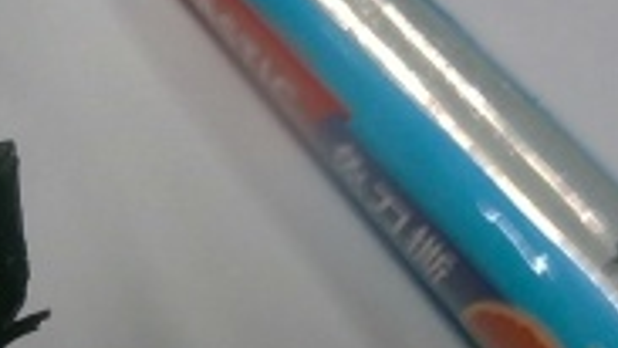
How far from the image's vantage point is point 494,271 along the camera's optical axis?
7.71 inches

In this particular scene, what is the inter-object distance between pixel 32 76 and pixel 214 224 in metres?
0.083

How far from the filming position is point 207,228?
0.231 metres

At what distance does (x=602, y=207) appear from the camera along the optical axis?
194 mm

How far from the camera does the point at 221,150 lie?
0.813 feet

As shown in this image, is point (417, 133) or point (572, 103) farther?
point (572, 103)

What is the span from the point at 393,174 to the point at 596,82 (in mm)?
140

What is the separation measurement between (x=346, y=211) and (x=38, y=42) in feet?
0.406

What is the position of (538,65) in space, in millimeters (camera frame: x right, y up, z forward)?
(93, 44, 305)

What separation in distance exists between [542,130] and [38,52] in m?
0.168

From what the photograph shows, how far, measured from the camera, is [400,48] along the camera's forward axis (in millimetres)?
212

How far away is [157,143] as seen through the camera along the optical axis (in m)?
0.243

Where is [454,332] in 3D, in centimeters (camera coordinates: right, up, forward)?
(4.4, -4.9, 23.1)

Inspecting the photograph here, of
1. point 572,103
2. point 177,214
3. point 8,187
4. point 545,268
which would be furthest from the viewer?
point 572,103

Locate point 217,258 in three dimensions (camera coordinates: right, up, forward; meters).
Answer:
(-0.028, -0.026, 0.226)

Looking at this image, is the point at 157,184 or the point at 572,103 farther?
the point at 572,103

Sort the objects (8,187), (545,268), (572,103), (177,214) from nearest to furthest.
(8,187) < (545,268) < (177,214) < (572,103)

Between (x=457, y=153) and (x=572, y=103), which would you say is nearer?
(x=457, y=153)

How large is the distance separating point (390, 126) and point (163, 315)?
85mm

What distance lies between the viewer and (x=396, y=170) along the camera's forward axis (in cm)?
20.9

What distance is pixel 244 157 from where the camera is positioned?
0.814 ft

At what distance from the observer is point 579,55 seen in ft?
1.030
